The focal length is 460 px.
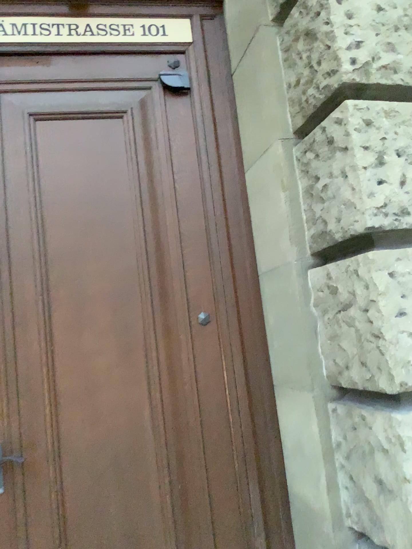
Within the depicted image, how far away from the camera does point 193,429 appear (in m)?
2.03

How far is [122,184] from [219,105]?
0.62m

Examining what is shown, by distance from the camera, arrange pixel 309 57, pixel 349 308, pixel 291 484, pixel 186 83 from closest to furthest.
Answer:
1. pixel 349 308
2. pixel 309 57
3. pixel 291 484
4. pixel 186 83

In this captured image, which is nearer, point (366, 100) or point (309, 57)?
point (366, 100)

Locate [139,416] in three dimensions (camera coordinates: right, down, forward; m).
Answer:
(-0.29, 0.64, 1.99)

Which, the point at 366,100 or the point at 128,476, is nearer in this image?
the point at 366,100

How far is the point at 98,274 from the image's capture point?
2061 mm

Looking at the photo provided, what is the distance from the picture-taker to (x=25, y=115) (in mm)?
2115

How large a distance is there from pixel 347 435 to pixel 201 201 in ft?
3.92

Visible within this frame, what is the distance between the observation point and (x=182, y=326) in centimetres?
209

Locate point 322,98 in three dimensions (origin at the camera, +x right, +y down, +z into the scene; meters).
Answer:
(0.42, -0.61, 1.65)

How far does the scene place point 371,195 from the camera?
1.48 m

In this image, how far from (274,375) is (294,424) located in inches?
10.2

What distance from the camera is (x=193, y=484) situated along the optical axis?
6.50 ft

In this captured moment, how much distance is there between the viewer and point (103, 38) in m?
2.21

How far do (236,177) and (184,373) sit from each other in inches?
37.7

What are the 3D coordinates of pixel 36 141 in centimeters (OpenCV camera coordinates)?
(-78, -59, 210)

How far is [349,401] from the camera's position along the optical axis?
1.64 metres

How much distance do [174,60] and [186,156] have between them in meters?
0.50

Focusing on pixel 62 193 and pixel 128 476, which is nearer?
pixel 128 476

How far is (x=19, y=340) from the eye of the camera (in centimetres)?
194

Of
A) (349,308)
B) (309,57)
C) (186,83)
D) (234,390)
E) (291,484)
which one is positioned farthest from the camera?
(186,83)

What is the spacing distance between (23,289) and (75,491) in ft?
2.87
